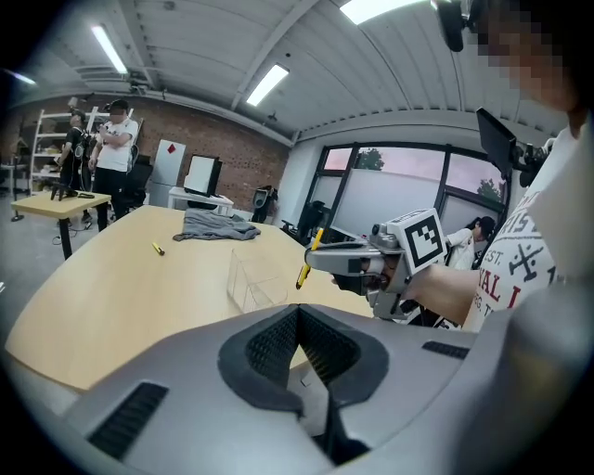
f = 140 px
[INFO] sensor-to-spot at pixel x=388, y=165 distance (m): 2.11
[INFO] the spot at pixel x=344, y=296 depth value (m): 0.51
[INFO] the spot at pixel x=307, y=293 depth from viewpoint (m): 0.46
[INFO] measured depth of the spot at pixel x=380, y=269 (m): 0.18
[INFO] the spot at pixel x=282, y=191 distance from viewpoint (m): 4.07
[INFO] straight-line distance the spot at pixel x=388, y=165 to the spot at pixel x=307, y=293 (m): 2.75
